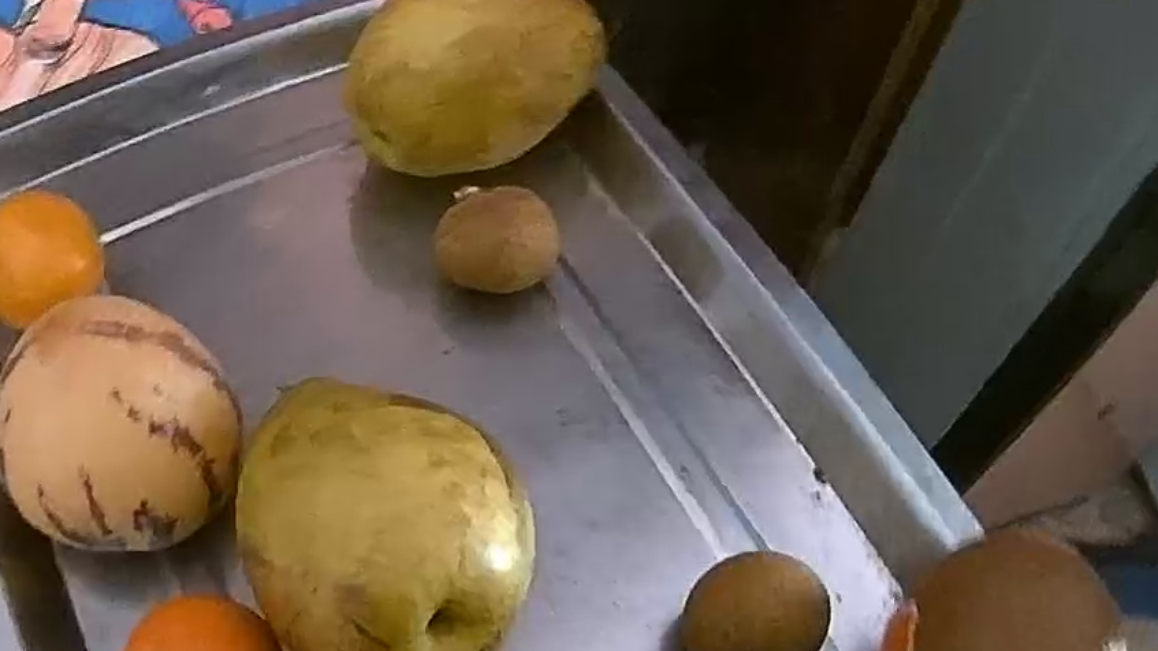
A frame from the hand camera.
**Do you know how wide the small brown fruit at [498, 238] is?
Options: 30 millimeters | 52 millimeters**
30 millimeters

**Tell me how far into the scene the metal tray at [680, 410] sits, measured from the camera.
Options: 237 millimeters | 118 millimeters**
237 millimeters

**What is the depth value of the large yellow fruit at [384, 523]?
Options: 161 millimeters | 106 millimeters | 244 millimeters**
161 millimeters

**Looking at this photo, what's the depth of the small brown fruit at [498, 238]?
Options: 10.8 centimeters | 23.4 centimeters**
23.4 centimeters

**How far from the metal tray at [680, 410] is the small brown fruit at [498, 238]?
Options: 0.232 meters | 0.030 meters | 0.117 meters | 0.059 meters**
0.059 meters

